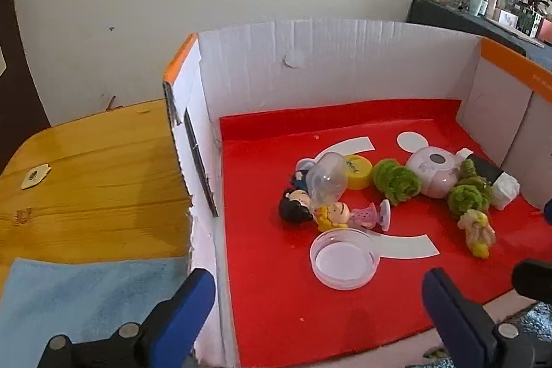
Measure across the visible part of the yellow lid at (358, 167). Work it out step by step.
Actual span: about 2.9 cm
Opposite edges: (358, 155), (360, 190)
Span in the image = sqrt((360 - 358)^2 + (190 - 155)^2) = 35 px
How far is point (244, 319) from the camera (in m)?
0.145
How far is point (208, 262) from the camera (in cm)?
14.8
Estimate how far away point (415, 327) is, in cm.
14.2
